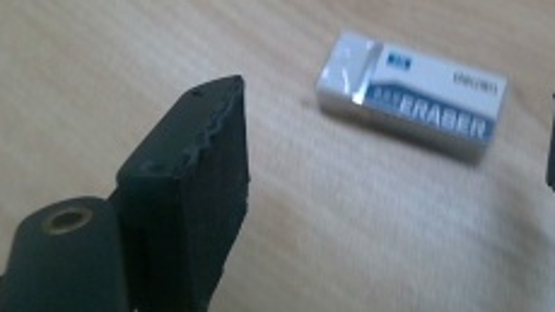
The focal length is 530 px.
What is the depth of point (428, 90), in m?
0.13
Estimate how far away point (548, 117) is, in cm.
13.0
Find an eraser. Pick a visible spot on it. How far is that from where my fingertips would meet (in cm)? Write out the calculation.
Where the fingertips would meet: pixel (395, 112), depth ≈ 11.2 cm
Eraser: pixel (421, 95), depth ≈ 12.7 cm
Ahead = object depth - fingertip depth = 12.7 - 11.2 = 1.5 cm
Right of the fingertips ≈ 0.7 cm
Down from the fingertips ≈ -0.3 cm
Distance = √(ahead² + right² + down²) = √(1.5² + 0.7² + (-0.3)²) = 1.7 cm
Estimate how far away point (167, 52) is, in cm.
14.6
